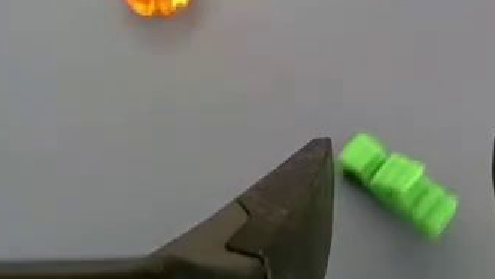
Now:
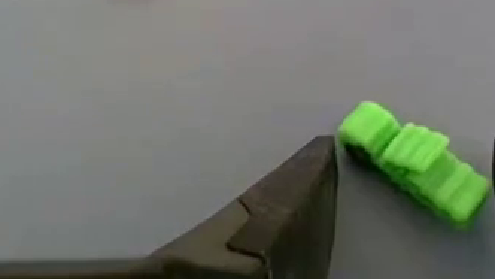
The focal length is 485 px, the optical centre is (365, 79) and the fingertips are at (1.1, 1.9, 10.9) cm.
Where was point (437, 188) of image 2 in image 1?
[415, 207]
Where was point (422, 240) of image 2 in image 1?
[404, 251]
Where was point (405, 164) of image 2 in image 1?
[390, 187]
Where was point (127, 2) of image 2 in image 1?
[160, 48]
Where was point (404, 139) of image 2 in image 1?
[390, 166]
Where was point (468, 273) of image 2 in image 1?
out of view
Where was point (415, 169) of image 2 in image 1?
[398, 191]
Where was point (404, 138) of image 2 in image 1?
[390, 165]
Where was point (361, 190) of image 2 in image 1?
[354, 204]
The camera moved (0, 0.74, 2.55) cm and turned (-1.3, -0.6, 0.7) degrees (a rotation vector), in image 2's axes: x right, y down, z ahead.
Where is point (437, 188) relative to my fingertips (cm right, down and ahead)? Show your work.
Match in image 1: (415, 207)
Lens distortion: small
With the camera's turn undone = (415, 207) rotated by (1.3, 0.6, -0.7) degrees = (421, 195)
Parallax in x = 421 − 437 = -16 px
Pixels from centre = 421 − 365 = 56 px
Depth = (focal length × move right − pixels from centre × move ahead) ÷ parallax = (485 × 0 − 56 × 2.55) ÷ (-16) = (0 − 142.8) ÷ (-16) = -142.8 ÷ (-16) = 8.9 cm
Right of the camera = (x − centre x) × depth ÷ focal length = (437 − 365) × 8.9 ÷ 485 = 1.3 cm
Down from the camera = (y − centre y) × depth ÷ focal length = (188 − 79) × 8.9 ÷ 485 = 2.0 cm
Offset = (right, down, depth) − fingertips = (1.3, 2.0, 8.9) − (1.1, 1.9, 10.9) = (0.2, 0.1, -2.0) cm
Is that point where the fingertips would close? yes
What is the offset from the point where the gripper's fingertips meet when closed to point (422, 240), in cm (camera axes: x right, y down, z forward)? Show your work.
Match in image 1: (404, 251)
Lens distortion: small
With the camera's turn undone = (404, 251) rotated by (1.3, 0.6, -0.7) degrees = (411, 238)
Parallax in x = 411 − 422 = -11 px
Pixels from centre = 411 − 365 = 46 px
Depth = (focal length × move right − pixels from centre × move ahead) ÷ parallax = (485 × 0 − 46 × 2.55) ÷ (-11) = (0 − 117.3) ÷ (-11) = -117.3 ÷ (-11) = 10.7 cm
Right of the camera = (x − centre x) × depth ÷ focal length = (422 − 365) × 10.7 ÷ 485 = 1.3 cm
Down from the camera = (y − centre y) × depth ÷ focal length = (240 − 79) × 10.7 ÷ 485 = 3.6 cm
Offset = (right, down, depth) − fingertips = (1.3, 3.6, 10.7) − (1.1, 1.9, 10.9) = (0.2, 1.7, -0.2) cm
Is that point where the fingertips would close? maybe
